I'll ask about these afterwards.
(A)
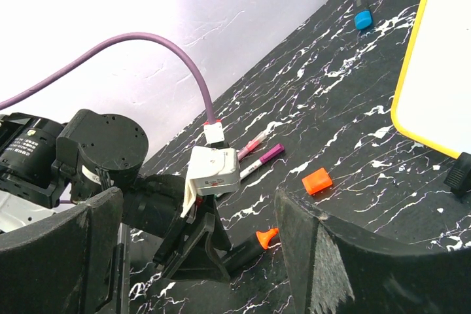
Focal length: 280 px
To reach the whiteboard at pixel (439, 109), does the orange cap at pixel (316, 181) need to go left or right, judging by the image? right
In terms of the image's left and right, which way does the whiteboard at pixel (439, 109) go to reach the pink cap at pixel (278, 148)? left
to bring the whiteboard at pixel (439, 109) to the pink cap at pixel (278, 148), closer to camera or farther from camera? farther
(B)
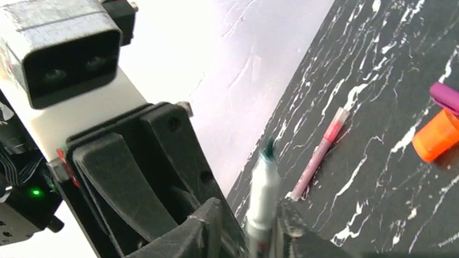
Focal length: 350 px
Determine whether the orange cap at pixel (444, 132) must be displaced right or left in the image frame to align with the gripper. left
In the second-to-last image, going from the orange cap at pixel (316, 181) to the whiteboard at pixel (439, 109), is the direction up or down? up
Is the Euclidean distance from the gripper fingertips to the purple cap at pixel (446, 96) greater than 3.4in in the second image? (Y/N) Y
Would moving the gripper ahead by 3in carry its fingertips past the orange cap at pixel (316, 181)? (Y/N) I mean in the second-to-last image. N
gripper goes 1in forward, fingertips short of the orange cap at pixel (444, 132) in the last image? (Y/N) Y
